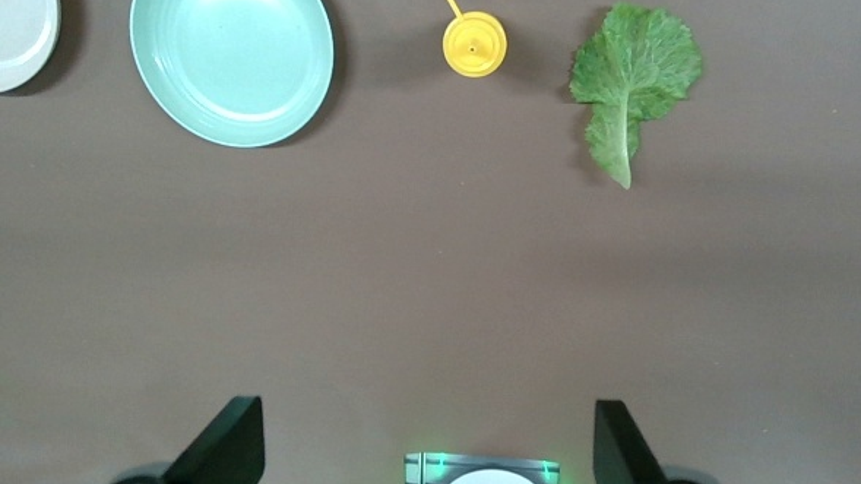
Does the yellow squeeze bottle appear on the right-hand side relative to the gripper? Reply YES or NO.

YES.

Is the gripper currently to the right of the green lettuce leaf, so that it must move left? Reply YES or NO.

NO.

distance camera the green lettuce leaf
(Unit: centimeters)

54 cm.

